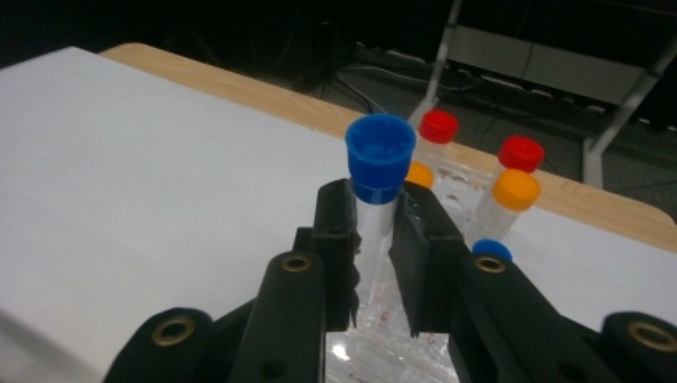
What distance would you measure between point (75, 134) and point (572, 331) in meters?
0.448

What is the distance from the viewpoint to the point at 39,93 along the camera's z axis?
412 mm

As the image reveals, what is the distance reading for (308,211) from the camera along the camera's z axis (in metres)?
0.313

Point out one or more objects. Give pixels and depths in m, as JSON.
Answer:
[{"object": "blue-capped tube", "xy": [380, 157], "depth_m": 0.071}]

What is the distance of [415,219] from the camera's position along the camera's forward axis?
0.271 feet

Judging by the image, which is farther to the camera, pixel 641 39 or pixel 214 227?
pixel 641 39

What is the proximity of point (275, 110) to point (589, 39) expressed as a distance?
1812 millimetres

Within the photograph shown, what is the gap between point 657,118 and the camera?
5.821 feet

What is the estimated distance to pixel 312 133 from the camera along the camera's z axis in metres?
0.402

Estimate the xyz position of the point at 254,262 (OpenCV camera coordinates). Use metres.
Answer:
(-0.064, 0.056, 0.269)

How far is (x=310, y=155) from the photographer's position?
37.1 centimetres

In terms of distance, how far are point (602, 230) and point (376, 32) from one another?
2084mm

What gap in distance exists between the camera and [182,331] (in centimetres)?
5.7

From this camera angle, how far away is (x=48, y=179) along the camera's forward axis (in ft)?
1.030

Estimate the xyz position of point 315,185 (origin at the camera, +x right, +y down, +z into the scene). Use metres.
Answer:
(-0.022, -0.005, 0.338)

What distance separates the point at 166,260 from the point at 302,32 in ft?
4.755

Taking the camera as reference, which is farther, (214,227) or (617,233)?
(617,233)
